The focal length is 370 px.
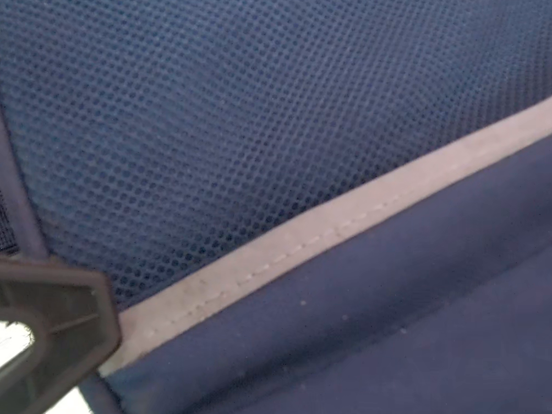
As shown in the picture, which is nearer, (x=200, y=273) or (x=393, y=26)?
(x=200, y=273)

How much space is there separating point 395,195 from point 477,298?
0.082 feet

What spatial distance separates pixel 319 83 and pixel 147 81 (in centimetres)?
3.9

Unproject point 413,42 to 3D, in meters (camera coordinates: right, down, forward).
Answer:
(0.032, -0.036, 0.097)

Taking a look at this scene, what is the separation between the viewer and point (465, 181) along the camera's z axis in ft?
0.272

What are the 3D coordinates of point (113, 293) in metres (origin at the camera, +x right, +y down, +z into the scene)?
(-0.033, 0.016, 0.070)

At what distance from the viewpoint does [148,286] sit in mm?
73

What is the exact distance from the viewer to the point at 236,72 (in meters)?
0.087

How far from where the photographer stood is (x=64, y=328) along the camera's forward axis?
63mm

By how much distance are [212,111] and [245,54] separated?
0.016 meters

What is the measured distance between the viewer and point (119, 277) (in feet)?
0.239

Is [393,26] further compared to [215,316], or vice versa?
[393,26]

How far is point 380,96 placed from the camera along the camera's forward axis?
9.0 centimetres

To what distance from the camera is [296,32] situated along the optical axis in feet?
0.307

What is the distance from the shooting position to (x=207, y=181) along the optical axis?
0.260 feet

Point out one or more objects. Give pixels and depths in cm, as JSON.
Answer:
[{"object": "bag", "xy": [337, 88], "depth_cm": 9.0}]

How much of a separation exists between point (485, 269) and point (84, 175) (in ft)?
0.279
